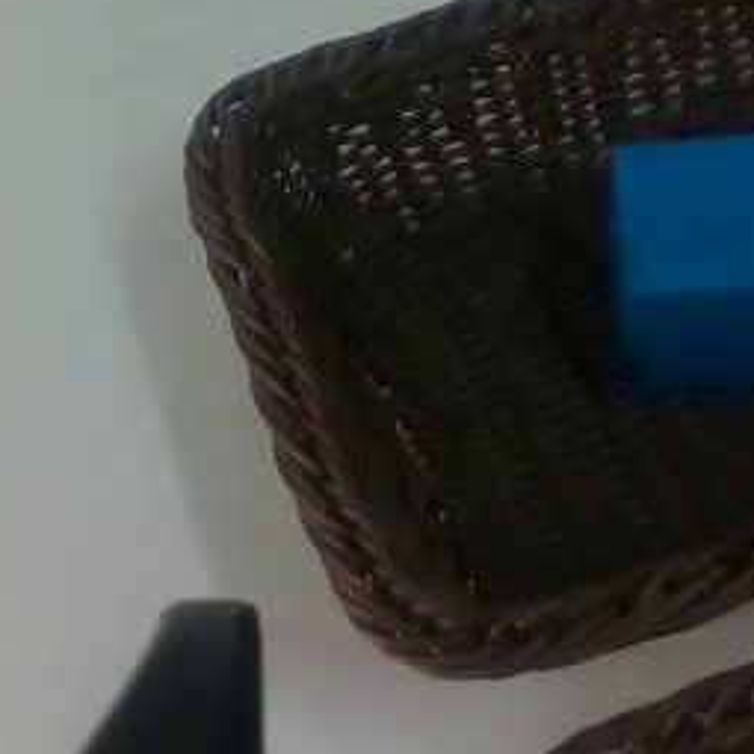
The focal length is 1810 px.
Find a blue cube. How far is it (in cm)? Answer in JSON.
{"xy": [719, 252], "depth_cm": 46.4}
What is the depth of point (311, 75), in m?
0.51
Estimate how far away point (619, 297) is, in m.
0.49
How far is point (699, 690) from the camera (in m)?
0.40
